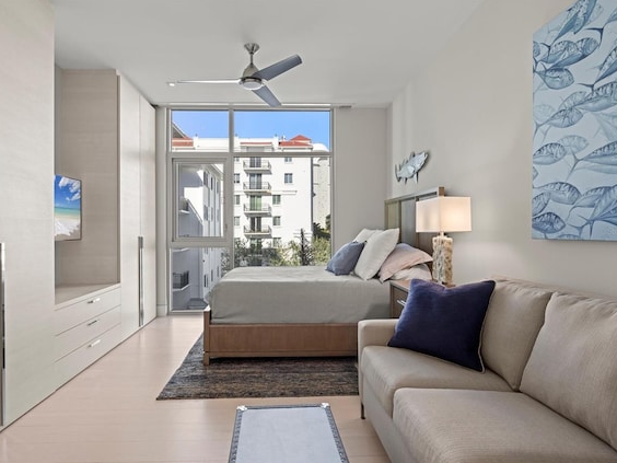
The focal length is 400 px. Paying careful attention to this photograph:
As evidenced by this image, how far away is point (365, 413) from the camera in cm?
234

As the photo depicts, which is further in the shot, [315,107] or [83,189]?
[315,107]

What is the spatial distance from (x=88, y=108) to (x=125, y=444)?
3.28m

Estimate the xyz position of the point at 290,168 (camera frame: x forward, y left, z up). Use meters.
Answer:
(5.66, 0.26, 0.89)

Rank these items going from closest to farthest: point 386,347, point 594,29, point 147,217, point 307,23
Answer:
point 594,29
point 386,347
point 307,23
point 147,217

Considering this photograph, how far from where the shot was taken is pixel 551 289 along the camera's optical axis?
1941 mm

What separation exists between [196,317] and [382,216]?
112 inches

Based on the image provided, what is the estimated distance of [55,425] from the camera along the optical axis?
91.3 inches

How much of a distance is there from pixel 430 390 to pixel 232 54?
3320mm

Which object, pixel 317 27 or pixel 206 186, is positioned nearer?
pixel 317 27

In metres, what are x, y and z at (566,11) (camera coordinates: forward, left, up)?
(1.99, -1.24, 1.06)

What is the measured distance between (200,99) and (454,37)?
9.96ft

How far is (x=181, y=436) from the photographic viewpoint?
7.19 ft

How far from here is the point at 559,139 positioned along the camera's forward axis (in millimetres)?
2015

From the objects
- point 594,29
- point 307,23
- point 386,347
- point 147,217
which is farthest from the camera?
point 147,217

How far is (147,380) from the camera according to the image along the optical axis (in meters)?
3.02

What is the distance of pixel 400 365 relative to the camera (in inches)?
76.1

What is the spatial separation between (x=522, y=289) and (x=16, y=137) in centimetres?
293

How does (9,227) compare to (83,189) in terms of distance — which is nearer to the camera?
(9,227)

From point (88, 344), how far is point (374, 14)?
3.49 meters

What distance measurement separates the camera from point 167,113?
17.7ft

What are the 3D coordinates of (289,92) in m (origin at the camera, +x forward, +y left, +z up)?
(4.81, 0.23, 1.65)

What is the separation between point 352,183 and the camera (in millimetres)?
5575
